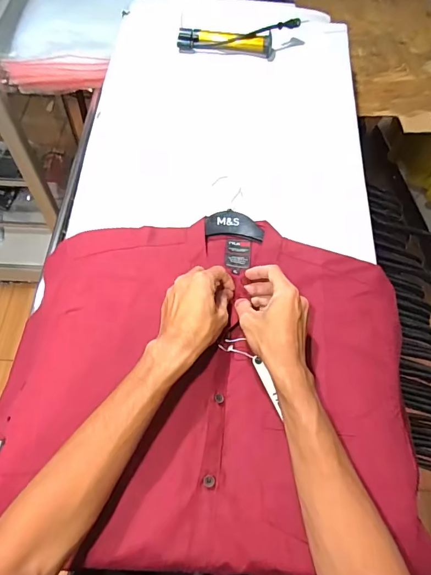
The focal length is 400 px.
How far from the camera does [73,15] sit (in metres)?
1.031

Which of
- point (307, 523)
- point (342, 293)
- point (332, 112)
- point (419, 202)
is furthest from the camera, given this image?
point (419, 202)

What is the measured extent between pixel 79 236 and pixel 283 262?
0.966ft

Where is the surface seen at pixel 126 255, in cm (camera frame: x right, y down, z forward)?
(-12.7, -4.6, 56.1)

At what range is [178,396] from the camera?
477 mm

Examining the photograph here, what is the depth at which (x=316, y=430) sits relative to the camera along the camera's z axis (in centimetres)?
40.1

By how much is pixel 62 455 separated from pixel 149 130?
591 mm

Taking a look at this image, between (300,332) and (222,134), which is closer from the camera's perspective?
(300,332)

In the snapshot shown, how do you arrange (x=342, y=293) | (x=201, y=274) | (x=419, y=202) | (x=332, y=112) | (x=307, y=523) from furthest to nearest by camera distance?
(x=419, y=202), (x=332, y=112), (x=342, y=293), (x=201, y=274), (x=307, y=523)

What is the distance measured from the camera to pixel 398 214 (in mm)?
1057

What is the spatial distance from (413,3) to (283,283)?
3.608 ft

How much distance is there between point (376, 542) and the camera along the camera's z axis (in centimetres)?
35.6

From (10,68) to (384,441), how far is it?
3.414 feet

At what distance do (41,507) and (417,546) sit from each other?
0.381m

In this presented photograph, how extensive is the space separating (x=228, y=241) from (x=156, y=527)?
1.237 ft

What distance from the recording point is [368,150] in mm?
2130

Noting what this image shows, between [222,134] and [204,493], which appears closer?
[204,493]

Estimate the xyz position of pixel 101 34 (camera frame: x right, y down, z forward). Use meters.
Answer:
(-0.301, -0.669, 1.044)

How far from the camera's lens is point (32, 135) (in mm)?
1411

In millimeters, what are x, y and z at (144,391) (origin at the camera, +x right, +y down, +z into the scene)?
(-72, 106, 402)

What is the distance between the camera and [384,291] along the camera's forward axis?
54.2 cm

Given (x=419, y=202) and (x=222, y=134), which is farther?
(x=419, y=202)
